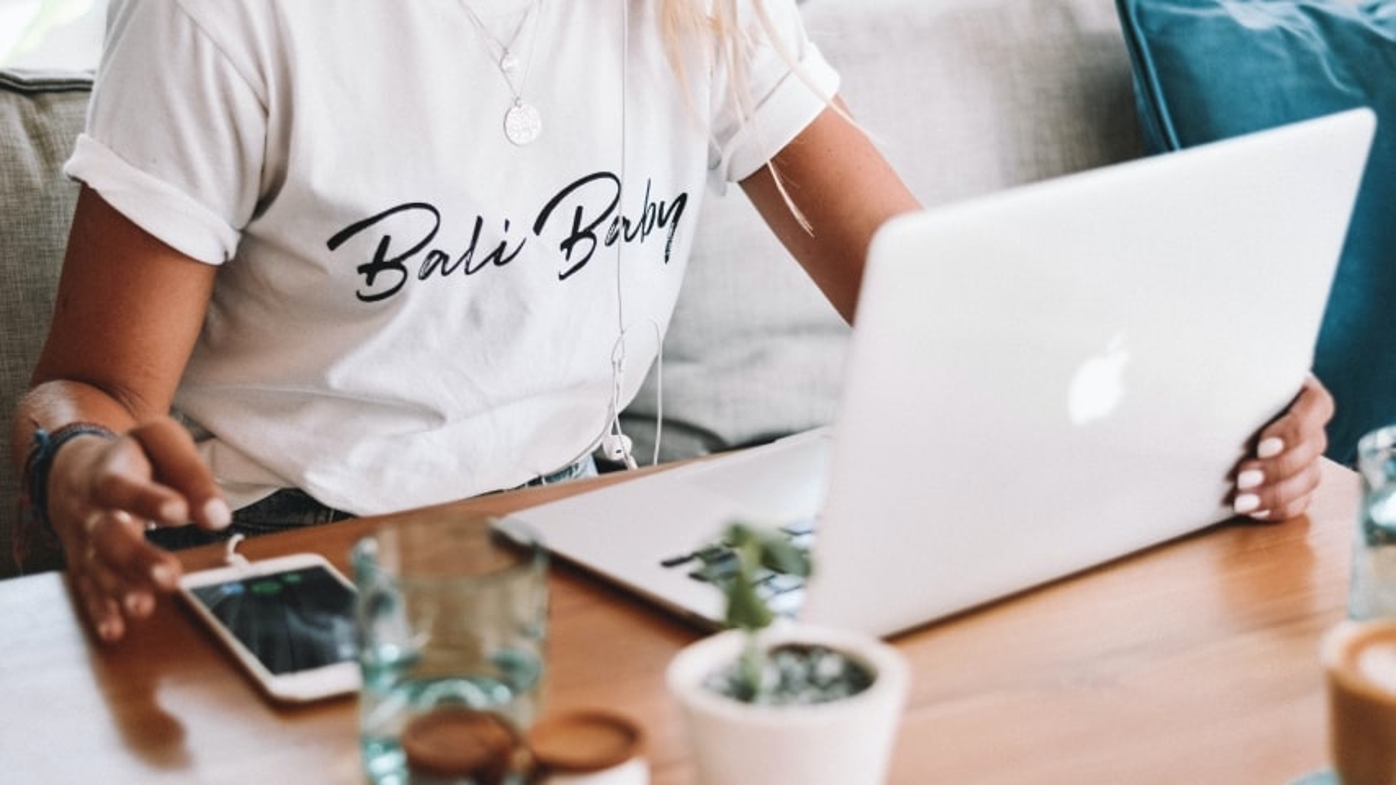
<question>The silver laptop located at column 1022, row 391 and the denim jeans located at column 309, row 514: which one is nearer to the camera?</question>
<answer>The silver laptop</answer>
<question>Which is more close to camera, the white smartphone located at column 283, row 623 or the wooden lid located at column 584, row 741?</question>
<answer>The wooden lid</answer>
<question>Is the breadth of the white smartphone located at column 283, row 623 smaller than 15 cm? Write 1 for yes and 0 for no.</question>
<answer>1</answer>
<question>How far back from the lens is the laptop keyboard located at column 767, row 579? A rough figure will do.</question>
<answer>About 129 cm</answer>
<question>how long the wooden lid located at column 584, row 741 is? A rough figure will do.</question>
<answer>About 5 cm</answer>
